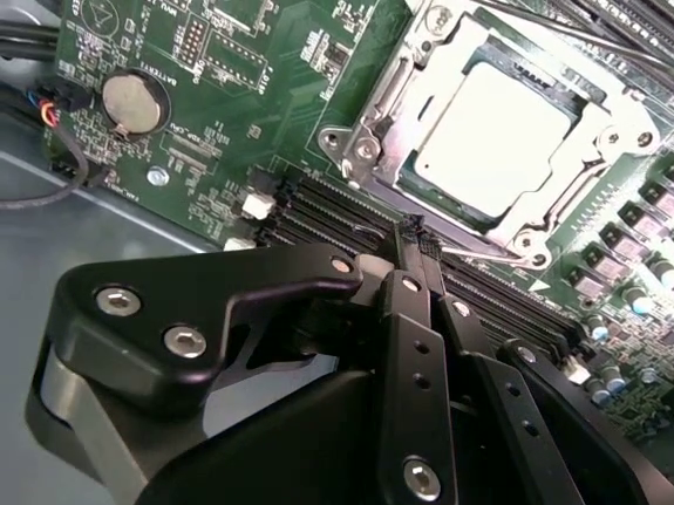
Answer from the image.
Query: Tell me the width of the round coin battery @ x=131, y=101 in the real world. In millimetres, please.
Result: It measures about 24 mm.
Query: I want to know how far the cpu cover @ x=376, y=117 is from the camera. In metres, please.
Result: Somewhere near 0.156 m.
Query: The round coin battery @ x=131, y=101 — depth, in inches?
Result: 6.2 in.
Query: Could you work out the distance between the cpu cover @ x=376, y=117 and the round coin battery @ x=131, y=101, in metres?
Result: Just about 0.085 m.
